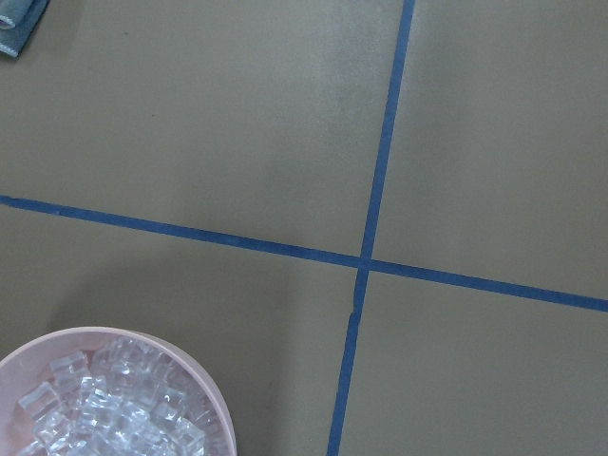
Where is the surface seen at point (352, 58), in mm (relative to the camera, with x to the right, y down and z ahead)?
(45, -158, 412)

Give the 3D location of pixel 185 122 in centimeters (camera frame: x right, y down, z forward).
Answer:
(-11.3, -9.8, 41.4)

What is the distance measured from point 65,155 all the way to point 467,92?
0.382 meters

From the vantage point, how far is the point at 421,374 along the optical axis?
1.260 feet

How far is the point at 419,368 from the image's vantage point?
0.385 metres

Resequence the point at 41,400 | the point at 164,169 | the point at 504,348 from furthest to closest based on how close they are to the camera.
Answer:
the point at 164,169 > the point at 504,348 > the point at 41,400

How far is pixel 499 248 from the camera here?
39.0cm

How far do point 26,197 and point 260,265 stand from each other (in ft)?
0.766

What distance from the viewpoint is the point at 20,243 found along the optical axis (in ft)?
1.349

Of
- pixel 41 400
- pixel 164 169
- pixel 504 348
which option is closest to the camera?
pixel 41 400

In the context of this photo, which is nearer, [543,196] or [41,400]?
[41,400]

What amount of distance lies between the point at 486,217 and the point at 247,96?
24.6cm

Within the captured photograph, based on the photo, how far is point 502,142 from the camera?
39.8 centimetres

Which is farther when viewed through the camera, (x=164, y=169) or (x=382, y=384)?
(x=164, y=169)

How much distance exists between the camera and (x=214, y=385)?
328 mm

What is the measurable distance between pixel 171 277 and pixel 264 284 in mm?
86

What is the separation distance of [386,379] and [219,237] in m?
0.194

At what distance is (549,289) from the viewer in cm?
38.5

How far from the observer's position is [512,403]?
378mm

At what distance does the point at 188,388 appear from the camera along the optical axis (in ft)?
1.115

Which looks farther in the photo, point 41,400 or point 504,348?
point 504,348

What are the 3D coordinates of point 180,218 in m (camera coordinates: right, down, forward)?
(-0.116, -0.007, 0.406)

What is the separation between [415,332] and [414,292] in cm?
3.5
